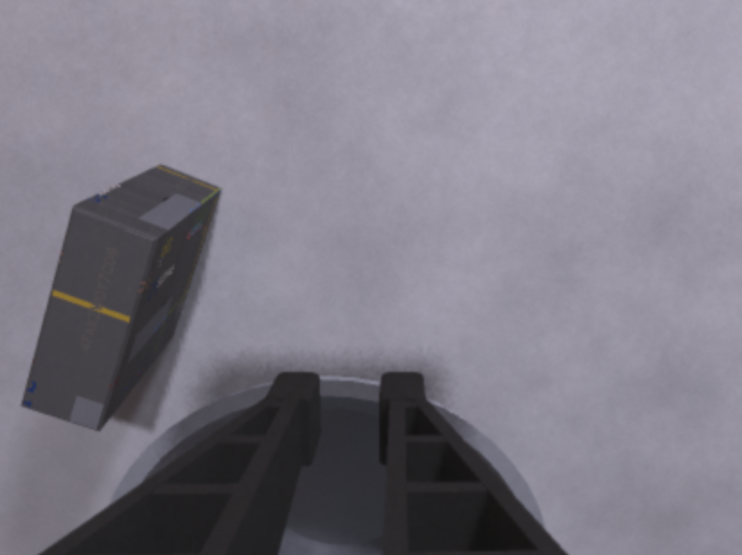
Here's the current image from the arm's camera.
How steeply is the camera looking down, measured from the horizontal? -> 73°
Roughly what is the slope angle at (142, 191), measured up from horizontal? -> 90°
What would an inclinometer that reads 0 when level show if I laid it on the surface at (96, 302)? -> 0°
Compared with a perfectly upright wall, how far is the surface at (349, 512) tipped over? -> 90°
